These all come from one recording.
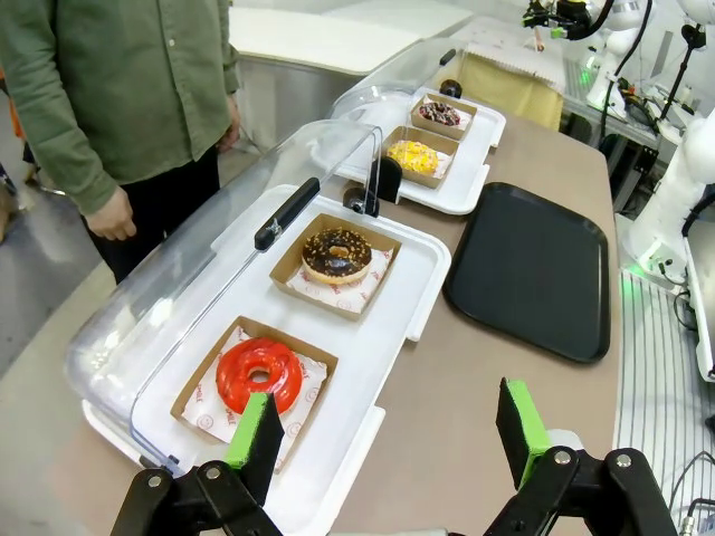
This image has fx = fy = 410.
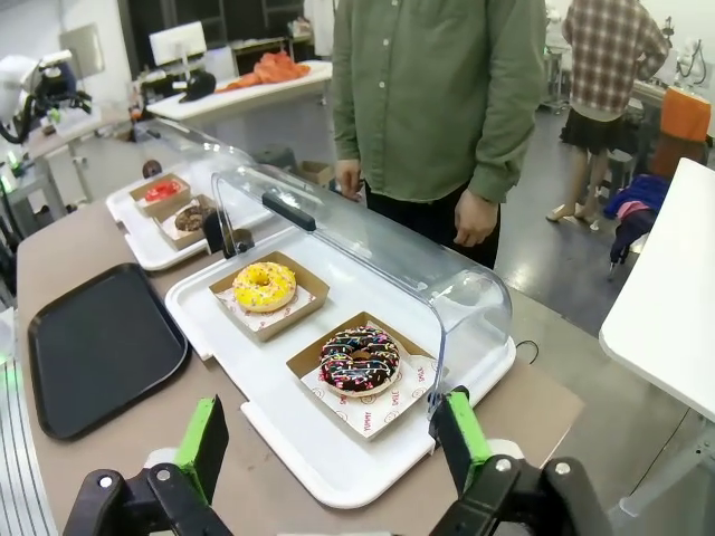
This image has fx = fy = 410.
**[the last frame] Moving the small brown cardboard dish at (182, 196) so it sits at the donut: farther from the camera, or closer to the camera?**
closer

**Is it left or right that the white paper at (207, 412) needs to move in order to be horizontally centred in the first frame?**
right

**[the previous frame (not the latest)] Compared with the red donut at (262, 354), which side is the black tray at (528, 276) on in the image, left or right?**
right

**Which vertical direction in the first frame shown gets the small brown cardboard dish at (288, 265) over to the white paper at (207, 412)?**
down

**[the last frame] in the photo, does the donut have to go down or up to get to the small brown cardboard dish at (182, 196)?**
up

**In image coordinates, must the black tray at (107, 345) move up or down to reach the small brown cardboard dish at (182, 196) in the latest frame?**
up

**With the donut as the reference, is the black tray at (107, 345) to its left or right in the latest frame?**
left

